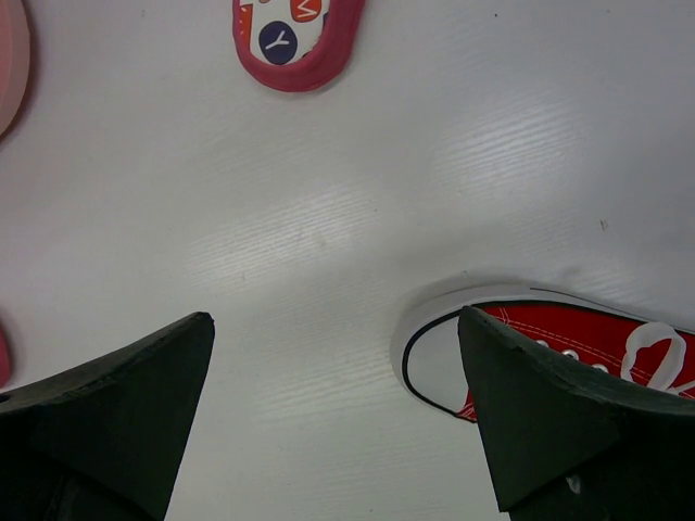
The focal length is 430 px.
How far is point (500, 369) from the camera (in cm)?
11.0
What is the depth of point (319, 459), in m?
0.340
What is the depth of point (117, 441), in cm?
8.9
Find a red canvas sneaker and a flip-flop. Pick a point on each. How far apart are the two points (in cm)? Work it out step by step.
Red canvas sneaker: pixel (643, 352), depth ≈ 21.9 cm
Flip-flop: pixel (295, 43), depth ≈ 26.3 cm
Gap in the image plane ≈ 25.9 cm
Depth gap = 26.3 - 21.9 = 4.4 cm
Total distance = √(gap in the image plane² + depth gap²) = √(25.9² + 4.4²) = 26.3 cm
